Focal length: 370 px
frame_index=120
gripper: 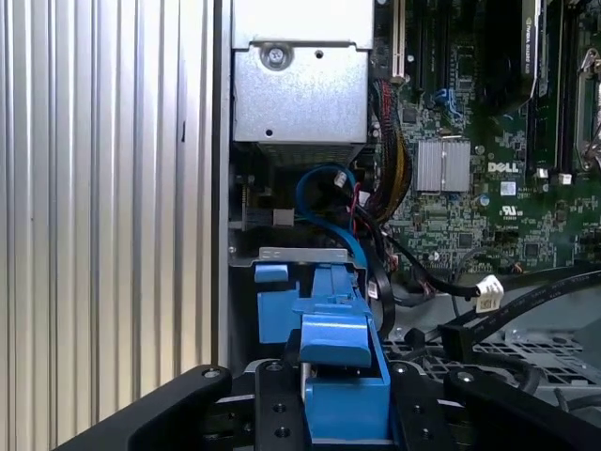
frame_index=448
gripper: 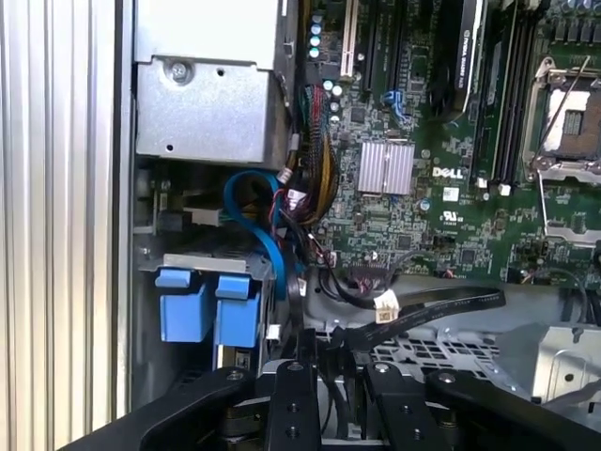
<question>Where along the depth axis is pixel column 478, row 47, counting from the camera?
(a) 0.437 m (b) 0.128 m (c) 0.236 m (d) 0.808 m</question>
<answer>(c)</answer>
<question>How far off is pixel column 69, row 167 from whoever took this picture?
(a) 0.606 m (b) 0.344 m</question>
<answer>(b)</answer>
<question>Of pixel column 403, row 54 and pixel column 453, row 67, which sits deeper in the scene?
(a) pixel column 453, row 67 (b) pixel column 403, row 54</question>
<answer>(b)</answer>
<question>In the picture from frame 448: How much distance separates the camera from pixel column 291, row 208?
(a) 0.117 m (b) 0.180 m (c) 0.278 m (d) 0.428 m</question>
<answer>(c)</answer>
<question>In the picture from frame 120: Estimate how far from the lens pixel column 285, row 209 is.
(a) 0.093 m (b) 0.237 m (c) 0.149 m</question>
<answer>(b)</answer>
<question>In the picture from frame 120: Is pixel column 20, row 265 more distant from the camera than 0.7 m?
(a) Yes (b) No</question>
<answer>(b)</answer>
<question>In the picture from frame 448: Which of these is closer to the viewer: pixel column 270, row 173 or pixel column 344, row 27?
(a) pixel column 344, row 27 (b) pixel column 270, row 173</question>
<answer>(b)</answer>
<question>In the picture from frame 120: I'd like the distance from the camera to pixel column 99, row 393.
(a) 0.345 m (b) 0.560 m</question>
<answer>(a)</answer>
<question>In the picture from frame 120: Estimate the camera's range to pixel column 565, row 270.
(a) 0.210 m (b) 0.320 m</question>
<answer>(b)</answer>
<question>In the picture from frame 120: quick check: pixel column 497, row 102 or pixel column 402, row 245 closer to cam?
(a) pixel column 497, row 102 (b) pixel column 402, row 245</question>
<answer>(a)</answer>
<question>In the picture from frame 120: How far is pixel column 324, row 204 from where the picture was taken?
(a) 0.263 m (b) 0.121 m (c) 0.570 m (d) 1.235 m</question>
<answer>(a)</answer>
